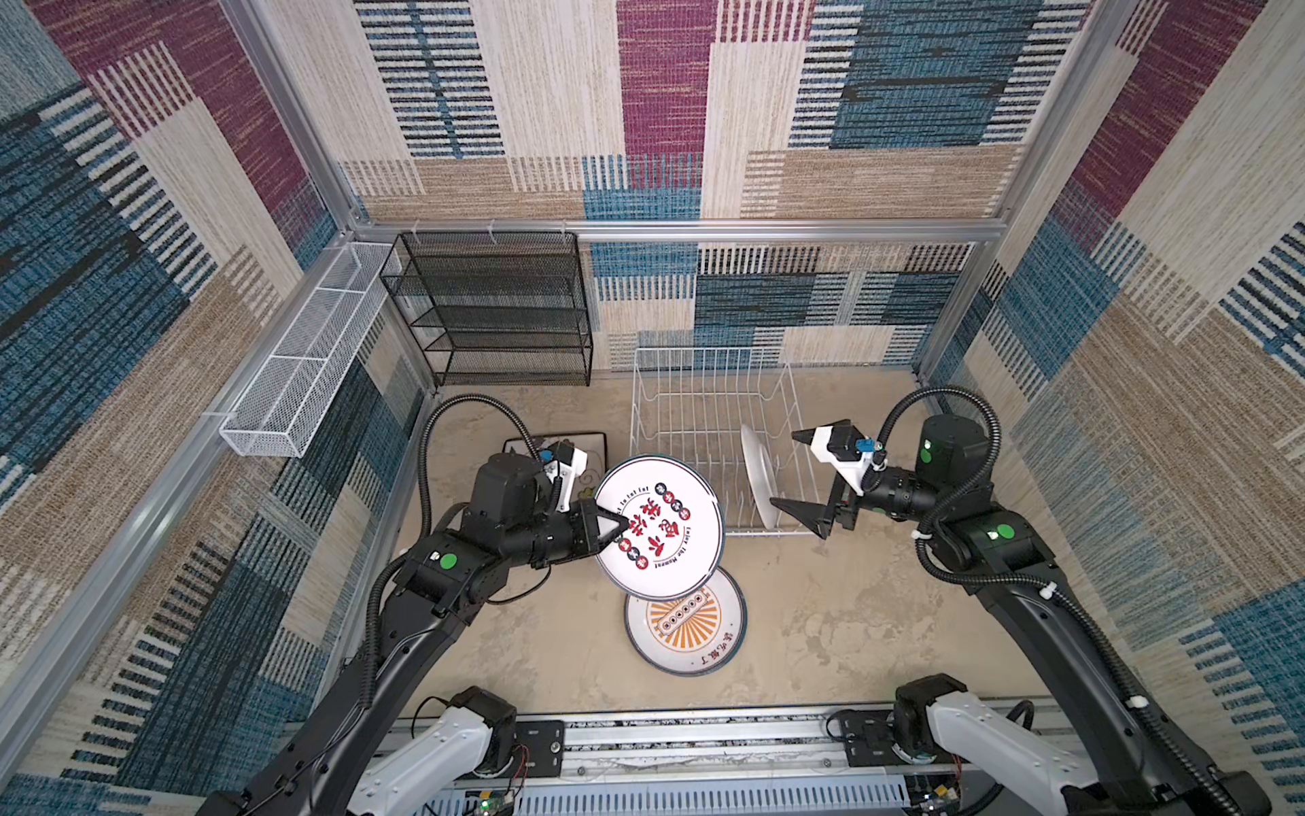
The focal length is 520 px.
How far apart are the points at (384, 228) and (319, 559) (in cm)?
59.2
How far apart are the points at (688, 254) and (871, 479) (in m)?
0.629
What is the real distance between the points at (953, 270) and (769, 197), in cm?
43.9
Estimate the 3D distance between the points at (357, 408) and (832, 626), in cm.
94.1
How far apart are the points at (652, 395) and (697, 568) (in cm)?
53.7
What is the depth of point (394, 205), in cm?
92.8
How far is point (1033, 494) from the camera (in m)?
0.922
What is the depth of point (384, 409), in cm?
107.1
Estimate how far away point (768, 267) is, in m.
1.060
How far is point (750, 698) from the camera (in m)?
0.794
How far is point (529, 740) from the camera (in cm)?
75.1
